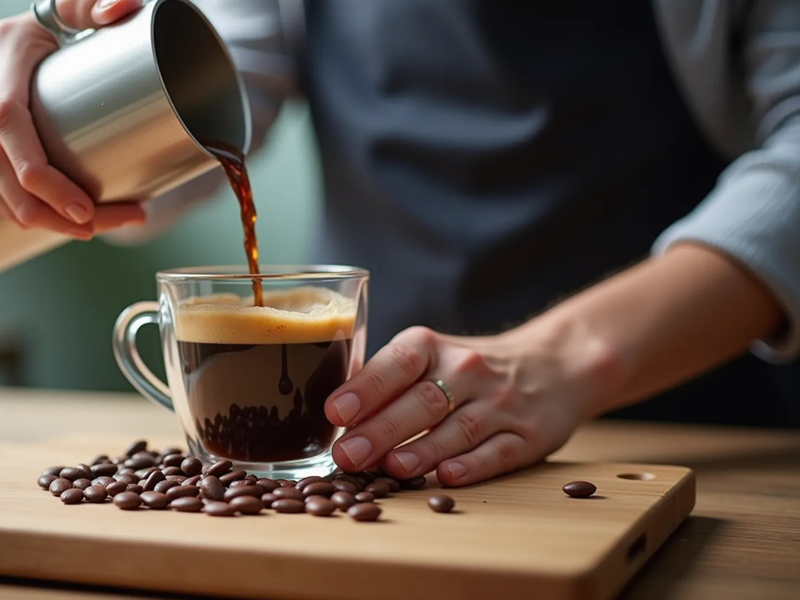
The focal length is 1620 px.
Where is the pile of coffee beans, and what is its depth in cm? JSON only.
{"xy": [217, 488], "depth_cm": 67.7}
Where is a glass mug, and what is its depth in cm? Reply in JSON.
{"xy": [253, 360], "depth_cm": 71.6}
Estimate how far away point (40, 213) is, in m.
0.773
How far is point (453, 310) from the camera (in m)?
0.991
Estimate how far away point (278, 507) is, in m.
0.660
